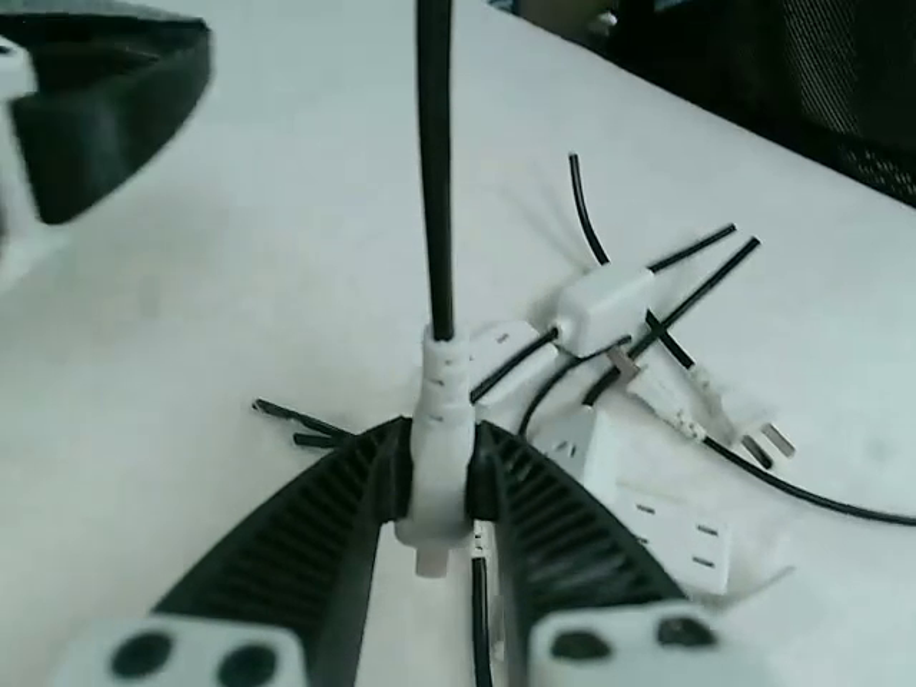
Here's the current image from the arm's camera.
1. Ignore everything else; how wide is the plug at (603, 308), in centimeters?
3.2 centimeters.
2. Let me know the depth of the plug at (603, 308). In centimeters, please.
28.4 centimeters.
